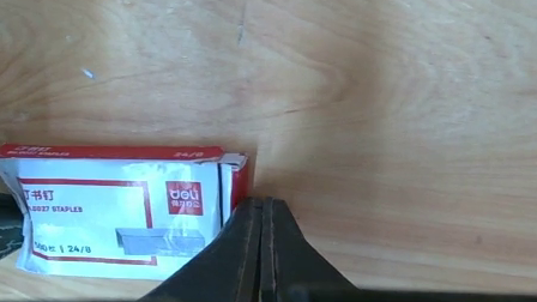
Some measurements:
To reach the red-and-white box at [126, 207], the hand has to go left.
